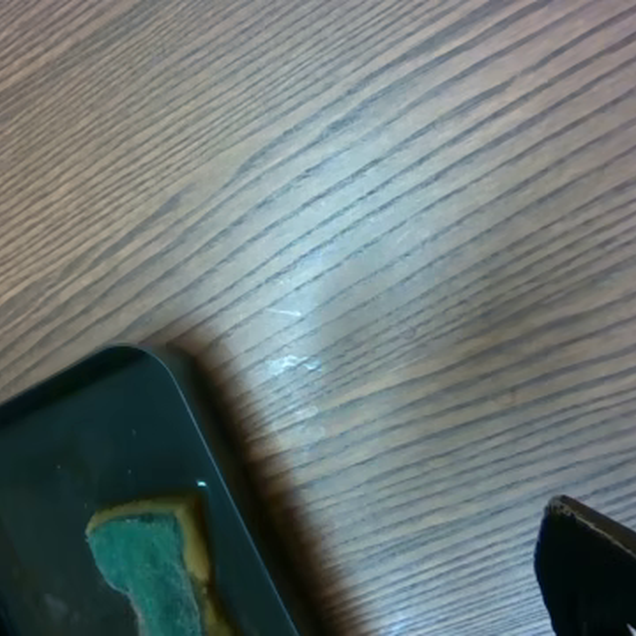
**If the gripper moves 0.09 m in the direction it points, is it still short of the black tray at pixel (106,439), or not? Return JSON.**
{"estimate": true}

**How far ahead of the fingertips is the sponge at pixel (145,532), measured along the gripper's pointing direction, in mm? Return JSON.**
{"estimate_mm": 128}

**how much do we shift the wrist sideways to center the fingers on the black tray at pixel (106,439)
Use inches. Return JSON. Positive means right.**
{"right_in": -3.1}

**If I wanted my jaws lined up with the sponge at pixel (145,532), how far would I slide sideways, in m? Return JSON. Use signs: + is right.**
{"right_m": -0.054}

